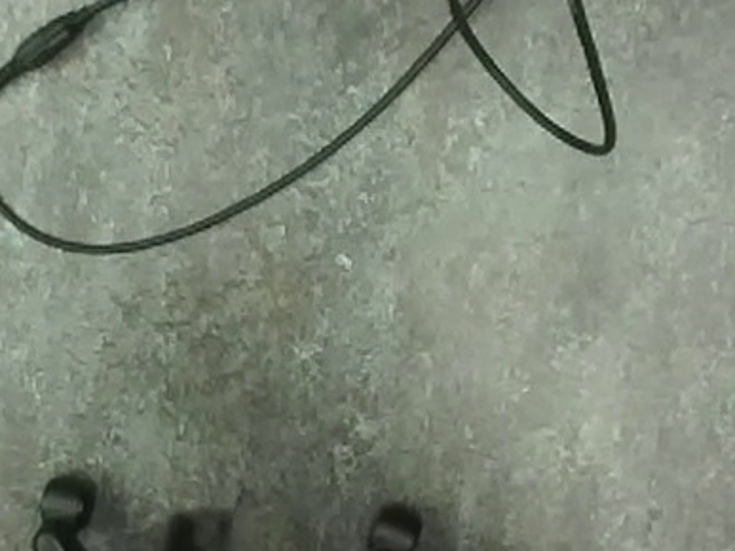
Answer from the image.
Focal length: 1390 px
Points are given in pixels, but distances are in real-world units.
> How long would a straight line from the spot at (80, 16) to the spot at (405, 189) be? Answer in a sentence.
The vector from the spot at (80, 16) to the spot at (405, 189) has a length of 0.37 m.
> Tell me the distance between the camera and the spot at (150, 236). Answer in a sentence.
In camera coordinates, the spot at (150, 236) has a depth of 1.45 m.
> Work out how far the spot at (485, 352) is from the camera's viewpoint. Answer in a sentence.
The depth of the spot at (485, 352) is 1.41 m.
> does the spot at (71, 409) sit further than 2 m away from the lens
No.
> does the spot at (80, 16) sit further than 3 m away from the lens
No.
